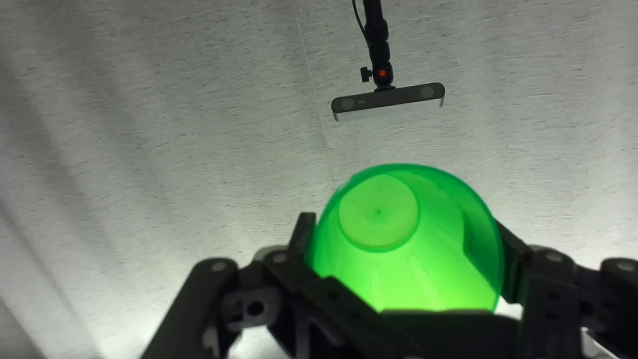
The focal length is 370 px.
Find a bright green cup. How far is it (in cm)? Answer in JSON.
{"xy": [406, 241], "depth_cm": 16.5}
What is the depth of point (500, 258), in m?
0.133
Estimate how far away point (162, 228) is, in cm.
123.9
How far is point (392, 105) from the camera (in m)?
0.542
